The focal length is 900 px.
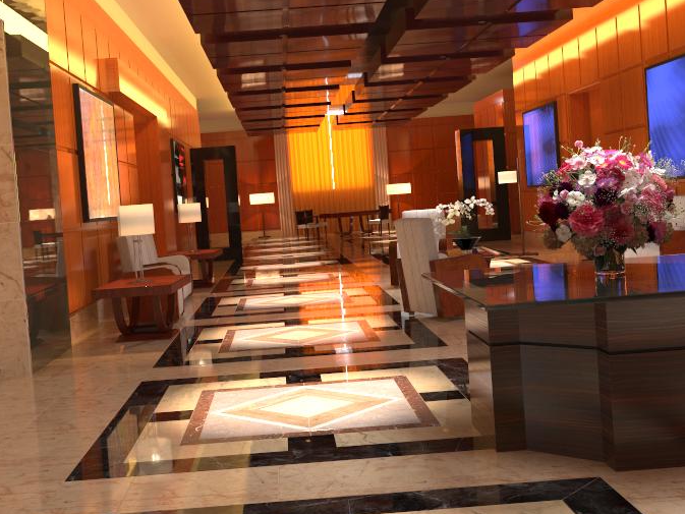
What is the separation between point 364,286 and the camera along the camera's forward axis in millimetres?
12013

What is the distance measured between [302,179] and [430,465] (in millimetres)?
27399

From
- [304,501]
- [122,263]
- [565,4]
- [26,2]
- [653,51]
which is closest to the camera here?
[304,501]

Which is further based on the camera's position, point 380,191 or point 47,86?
point 380,191

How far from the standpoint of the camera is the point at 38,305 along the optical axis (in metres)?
7.20

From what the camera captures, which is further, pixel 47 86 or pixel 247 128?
pixel 247 128

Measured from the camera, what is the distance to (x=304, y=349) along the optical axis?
7304 millimetres

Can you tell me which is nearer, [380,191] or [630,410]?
[630,410]

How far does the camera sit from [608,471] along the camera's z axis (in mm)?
3808

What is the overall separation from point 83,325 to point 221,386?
3.68m

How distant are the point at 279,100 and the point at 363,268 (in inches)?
200

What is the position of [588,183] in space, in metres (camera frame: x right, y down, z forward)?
(1.11, -0.33, 4.13)

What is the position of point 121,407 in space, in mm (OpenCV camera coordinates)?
(-1373, 936, 5578)

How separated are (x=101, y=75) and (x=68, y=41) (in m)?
1.65

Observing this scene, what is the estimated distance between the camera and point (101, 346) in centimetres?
818

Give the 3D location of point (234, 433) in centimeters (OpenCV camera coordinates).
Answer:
(-57, 93, 479)

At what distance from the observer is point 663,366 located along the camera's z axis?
12.4 ft

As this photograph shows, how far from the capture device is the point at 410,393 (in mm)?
5483

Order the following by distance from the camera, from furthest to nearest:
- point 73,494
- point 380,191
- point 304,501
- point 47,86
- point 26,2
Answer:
1. point 380,191
2. point 47,86
3. point 26,2
4. point 73,494
5. point 304,501

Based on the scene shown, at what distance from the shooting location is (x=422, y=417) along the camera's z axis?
16.0 feet

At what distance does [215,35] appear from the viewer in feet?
37.2

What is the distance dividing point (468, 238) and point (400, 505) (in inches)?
266

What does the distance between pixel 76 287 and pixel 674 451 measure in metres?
6.41
